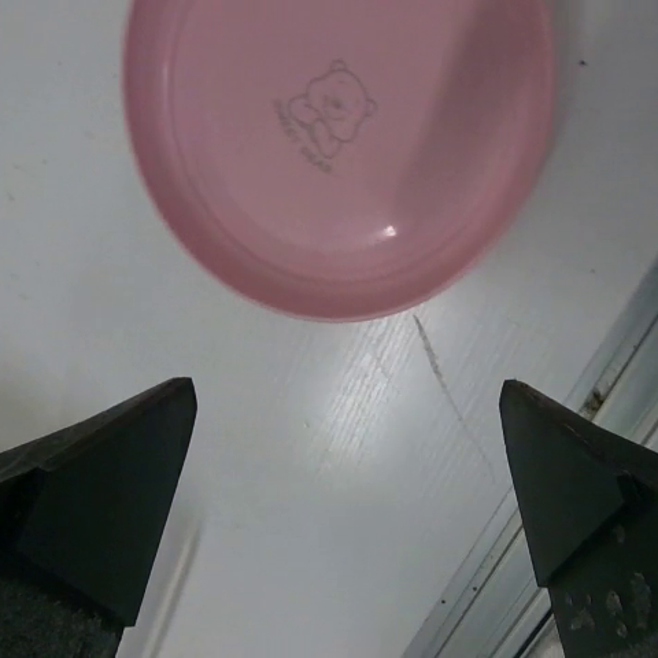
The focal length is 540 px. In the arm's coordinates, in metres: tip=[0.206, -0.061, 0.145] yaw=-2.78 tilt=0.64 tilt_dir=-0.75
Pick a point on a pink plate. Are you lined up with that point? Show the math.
Pink plate: at (336, 151)
Spot straight below the gripper: (427, 299)
Gap right in the picture: about -0.052 m
Gap up in the picture: about 0.065 m
Picture right, in the arm's axes = (cos(yaw), sin(yaw)) = (cos(-2.78), sin(-2.78)) = (-0.935, -0.354)
Picture up, in the arm's axes = (-sin(yaw), cos(yaw)) = (0.354, -0.935)
Move = gap right * picture right + gap up * picture up = -0.052 * (-0.935, -0.354) + 0.065 * (0.354, -0.935) = (0.072, -0.042) m
New position = tip + move = (0.206, -0.061) + (0.072, -0.042) = (0.278, -0.103) m
Distance to move = sqrt(0.072^2 + (-0.042)^2) = 0.083 m
Lined up (within 0.02 m)? 0.083 >= 0.02, so no
